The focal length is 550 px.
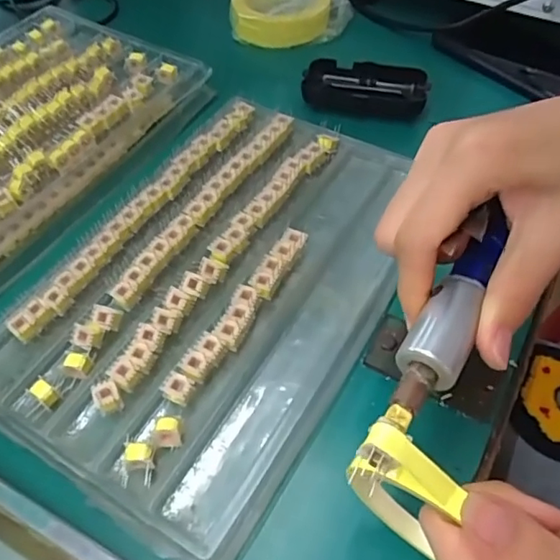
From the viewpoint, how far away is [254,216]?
398mm

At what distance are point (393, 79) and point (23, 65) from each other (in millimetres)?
334

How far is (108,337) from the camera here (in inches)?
14.12

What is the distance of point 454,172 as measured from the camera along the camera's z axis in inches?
8.65

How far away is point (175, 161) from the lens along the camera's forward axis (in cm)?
43.1

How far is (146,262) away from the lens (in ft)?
1.230

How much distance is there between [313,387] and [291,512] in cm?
7.2

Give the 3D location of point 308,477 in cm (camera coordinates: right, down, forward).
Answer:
(1.6, 11.1, 31.5)

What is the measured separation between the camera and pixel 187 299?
356 mm

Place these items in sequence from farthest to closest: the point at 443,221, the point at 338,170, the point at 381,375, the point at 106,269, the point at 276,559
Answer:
1. the point at 338,170
2. the point at 106,269
3. the point at 381,375
4. the point at 276,559
5. the point at 443,221

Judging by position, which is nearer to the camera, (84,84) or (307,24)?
(84,84)

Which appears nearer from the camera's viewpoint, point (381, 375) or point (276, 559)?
point (276, 559)

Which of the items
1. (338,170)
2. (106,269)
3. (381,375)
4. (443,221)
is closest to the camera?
(443,221)

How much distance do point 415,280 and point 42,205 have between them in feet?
1.021

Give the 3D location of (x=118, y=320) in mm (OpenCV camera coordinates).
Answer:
(-105, 26, 359)

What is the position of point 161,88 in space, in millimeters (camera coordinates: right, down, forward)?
(-107, -172, 489)

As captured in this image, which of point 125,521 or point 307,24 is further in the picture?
point 307,24

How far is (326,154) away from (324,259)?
0.344ft

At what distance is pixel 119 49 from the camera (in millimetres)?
505

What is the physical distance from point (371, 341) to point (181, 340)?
12.3 cm

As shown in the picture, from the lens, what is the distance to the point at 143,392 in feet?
1.108

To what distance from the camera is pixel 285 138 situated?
1.521 ft

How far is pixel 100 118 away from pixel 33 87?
8.0 cm
